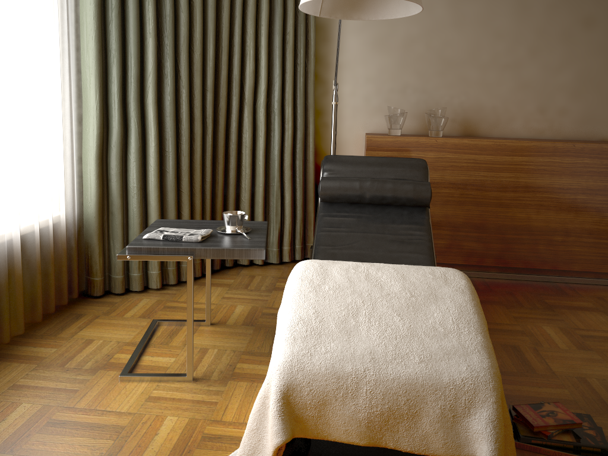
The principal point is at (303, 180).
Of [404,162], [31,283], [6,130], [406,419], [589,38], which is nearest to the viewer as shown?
[406,419]

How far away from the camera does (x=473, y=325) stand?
59.6 inches

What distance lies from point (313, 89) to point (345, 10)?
145cm

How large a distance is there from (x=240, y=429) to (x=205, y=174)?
1735 millimetres

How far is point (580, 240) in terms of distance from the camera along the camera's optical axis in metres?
3.30

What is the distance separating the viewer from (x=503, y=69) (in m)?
3.64

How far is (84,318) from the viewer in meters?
2.56

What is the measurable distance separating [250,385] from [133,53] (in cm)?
177

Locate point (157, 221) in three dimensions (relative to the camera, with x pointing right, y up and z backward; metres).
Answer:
(-0.67, -0.19, -2.38)

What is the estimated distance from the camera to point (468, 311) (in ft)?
5.14

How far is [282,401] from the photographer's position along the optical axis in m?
1.36

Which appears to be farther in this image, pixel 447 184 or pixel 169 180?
pixel 447 184

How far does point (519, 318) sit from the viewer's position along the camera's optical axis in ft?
8.97

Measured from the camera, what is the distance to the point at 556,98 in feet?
11.9

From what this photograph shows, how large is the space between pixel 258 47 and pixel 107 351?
1986 millimetres

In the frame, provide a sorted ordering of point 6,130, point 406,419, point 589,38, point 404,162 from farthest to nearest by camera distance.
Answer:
point 589,38
point 404,162
point 6,130
point 406,419

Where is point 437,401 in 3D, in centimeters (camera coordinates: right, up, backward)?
(34, -57, -134)

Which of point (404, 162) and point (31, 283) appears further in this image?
point (404, 162)

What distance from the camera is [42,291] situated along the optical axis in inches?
98.0

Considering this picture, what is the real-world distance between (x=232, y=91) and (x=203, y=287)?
1.20 m

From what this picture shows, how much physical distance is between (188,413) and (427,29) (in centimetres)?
291

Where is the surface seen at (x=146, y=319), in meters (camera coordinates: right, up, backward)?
(-0.77, -0.68, -2.57)

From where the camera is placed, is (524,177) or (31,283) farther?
(524,177)
